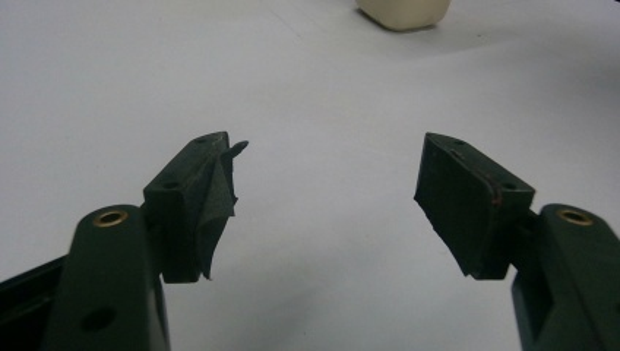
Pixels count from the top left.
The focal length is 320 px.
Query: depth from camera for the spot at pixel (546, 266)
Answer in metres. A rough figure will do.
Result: That's 0.06 m.
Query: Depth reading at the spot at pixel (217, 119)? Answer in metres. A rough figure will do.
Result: Roughly 0.21 m.
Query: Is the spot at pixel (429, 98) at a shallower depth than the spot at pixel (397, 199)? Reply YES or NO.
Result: NO
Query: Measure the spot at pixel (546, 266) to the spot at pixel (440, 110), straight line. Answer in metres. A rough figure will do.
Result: Looks like 0.20 m.
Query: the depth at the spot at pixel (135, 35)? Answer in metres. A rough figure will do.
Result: Approximately 0.27 m.
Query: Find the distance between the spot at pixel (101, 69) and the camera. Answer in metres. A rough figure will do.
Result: It's about 0.23 m away.
